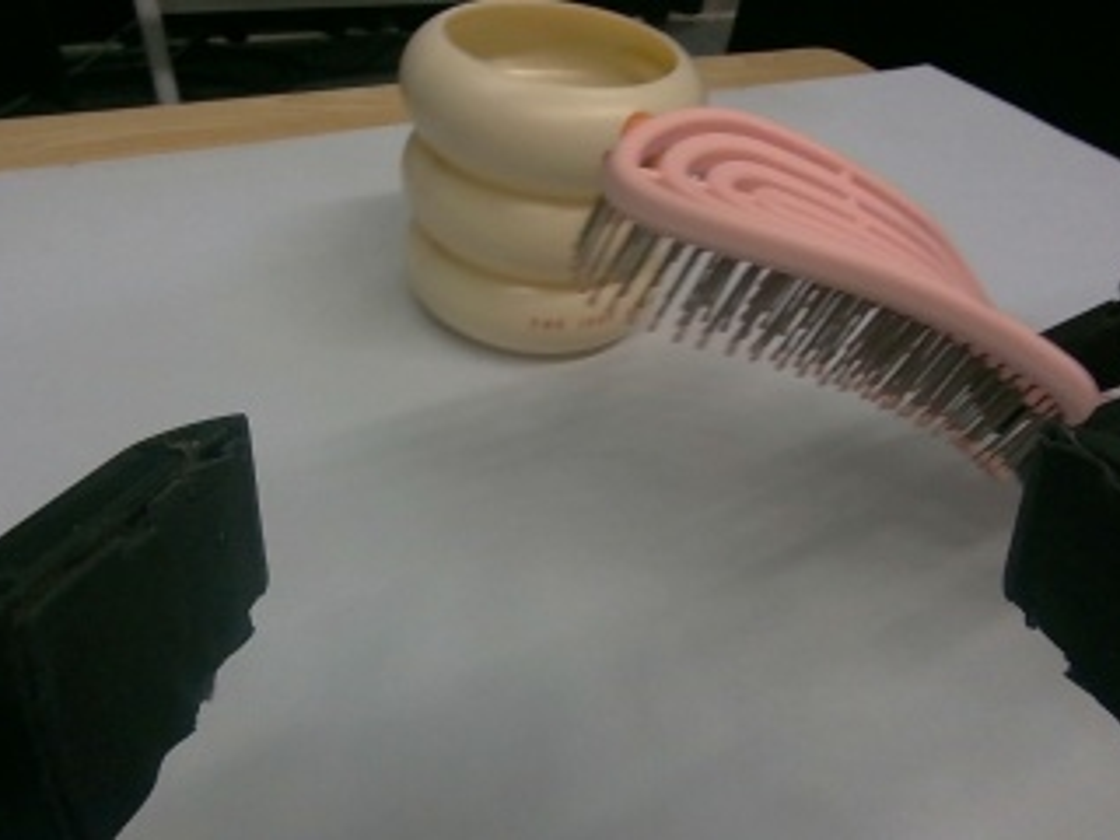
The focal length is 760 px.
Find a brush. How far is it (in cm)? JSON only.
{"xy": [771, 253], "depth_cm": 13.3}
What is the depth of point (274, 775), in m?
0.171
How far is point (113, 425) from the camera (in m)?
0.236
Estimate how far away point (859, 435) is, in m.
0.279
